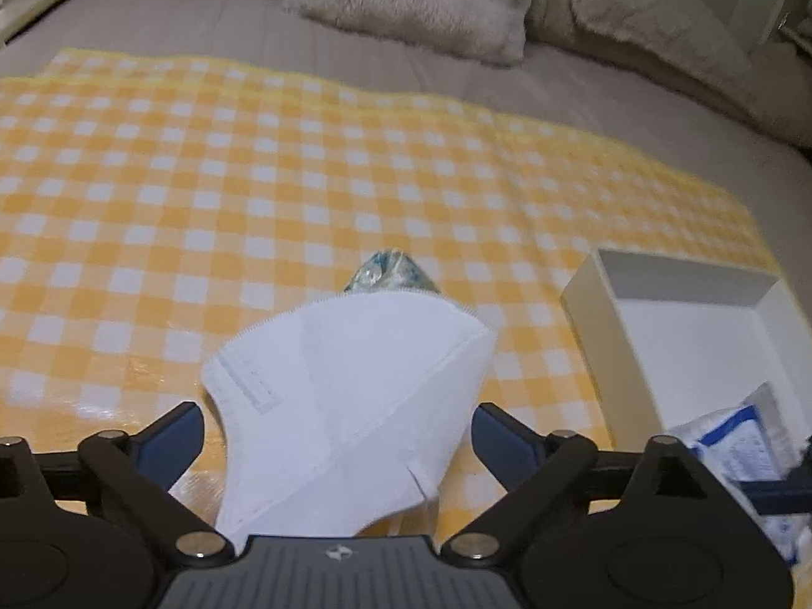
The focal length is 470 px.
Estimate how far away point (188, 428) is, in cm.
12.6
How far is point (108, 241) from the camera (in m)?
0.262
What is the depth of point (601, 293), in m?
0.270
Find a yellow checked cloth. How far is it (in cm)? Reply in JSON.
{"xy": [152, 195], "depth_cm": 29.6}
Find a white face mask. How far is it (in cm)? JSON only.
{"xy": [345, 406], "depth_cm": 16.5}
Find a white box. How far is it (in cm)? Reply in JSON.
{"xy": [694, 338], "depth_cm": 31.7}
